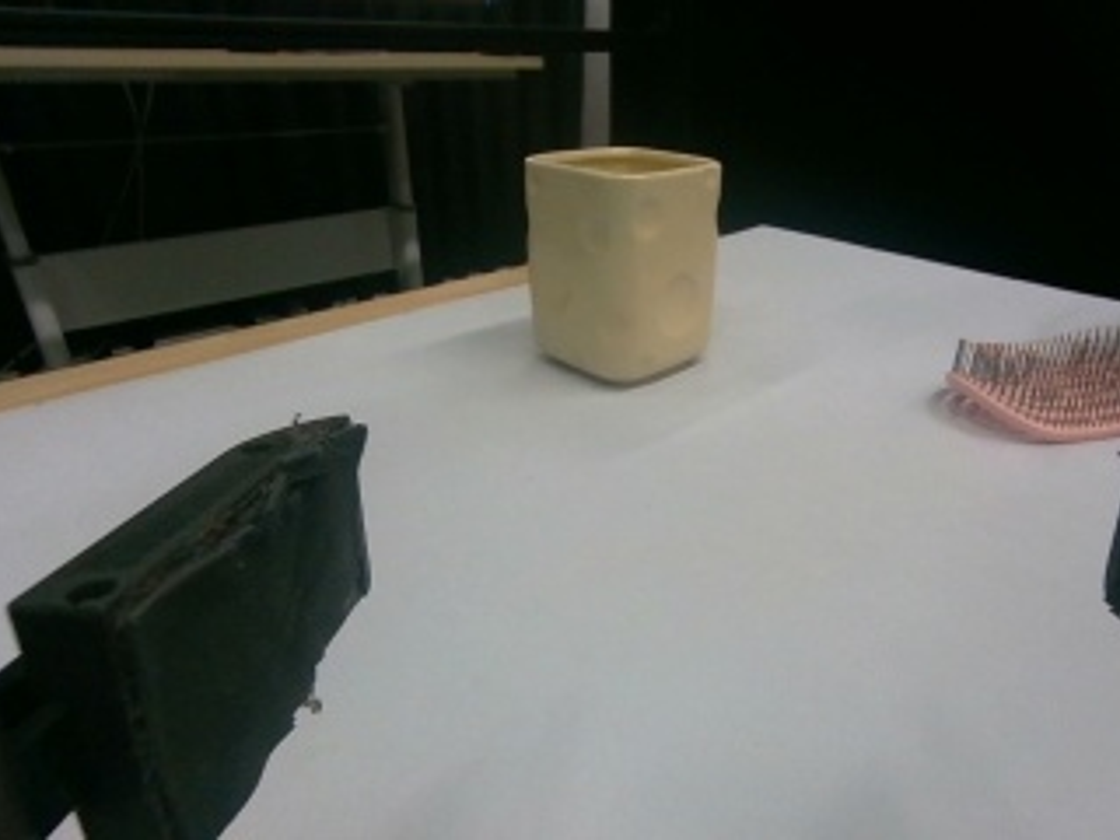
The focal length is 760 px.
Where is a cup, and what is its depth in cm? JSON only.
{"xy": [621, 201], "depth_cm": 35.5}
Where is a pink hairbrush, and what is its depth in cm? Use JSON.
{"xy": [1076, 386], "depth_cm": 39.0}
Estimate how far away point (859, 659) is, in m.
0.233
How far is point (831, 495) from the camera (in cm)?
31.8
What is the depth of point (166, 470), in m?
0.315
